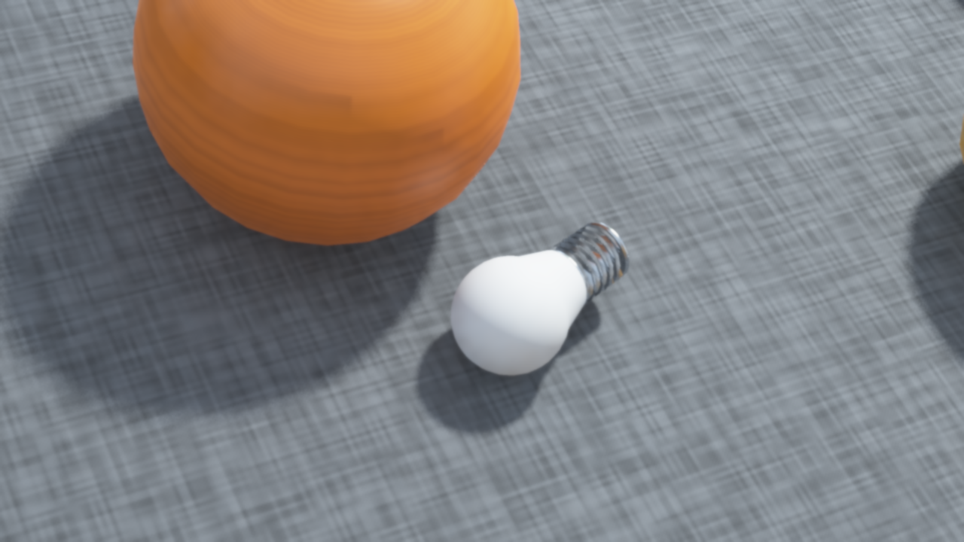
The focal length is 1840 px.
sensor-to-bulb located at (533, 299) distance	367 mm
the surface at (187, 52) depth from viewpoint	349 mm
the surface at (459, 309) distance from viewpoint	371 mm
direct distance the surface at (618, 149)–the bulb located at (533, 299)	73 mm
front-most of the surface at (477, 519), the surface at (618, 149)	the surface at (477, 519)
